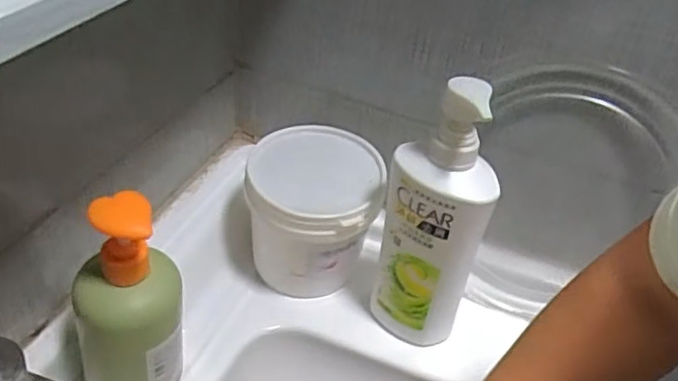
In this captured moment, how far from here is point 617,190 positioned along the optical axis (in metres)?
0.563

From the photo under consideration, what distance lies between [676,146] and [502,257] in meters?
0.183

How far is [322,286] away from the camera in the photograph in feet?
1.951

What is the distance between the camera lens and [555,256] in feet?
1.974

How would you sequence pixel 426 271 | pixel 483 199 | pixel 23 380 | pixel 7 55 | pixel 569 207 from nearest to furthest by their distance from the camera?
1. pixel 7 55
2. pixel 23 380
3. pixel 483 199
4. pixel 426 271
5. pixel 569 207

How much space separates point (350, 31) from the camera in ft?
1.972

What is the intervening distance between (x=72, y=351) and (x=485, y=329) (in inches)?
14.66

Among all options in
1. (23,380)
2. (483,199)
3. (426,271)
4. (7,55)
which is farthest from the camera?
(426,271)

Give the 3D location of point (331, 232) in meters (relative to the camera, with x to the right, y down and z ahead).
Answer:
(-0.006, 0.035, 0.532)

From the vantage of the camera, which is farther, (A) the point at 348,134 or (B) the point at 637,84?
(A) the point at 348,134

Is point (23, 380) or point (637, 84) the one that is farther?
point (637, 84)

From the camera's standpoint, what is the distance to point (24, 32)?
24.1 cm

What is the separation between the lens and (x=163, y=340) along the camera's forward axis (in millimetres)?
441

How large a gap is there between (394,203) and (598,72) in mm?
204

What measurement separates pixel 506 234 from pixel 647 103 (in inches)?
6.80

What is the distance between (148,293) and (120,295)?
1.8 centimetres

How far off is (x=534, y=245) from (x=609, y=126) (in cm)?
13.4

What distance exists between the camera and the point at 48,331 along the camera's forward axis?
47.2 cm

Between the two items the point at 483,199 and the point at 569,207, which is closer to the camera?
the point at 483,199

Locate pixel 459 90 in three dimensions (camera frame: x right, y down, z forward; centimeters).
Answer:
(8.6, -7.2, 44.6)

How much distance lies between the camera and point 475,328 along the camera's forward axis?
2.014 feet

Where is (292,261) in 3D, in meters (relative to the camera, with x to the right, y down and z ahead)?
(-0.042, 0.065, 0.566)

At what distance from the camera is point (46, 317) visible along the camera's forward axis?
47.7 centimetres
